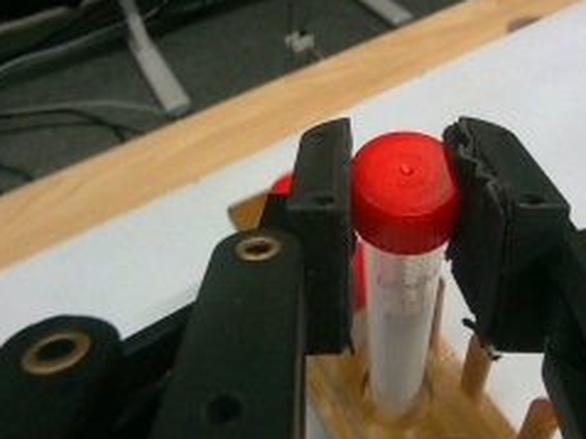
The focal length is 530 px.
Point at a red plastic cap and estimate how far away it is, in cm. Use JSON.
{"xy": [405, 190], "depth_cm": 8.3}
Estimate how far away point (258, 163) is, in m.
0.37
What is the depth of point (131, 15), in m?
1.55
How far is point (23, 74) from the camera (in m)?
1.64
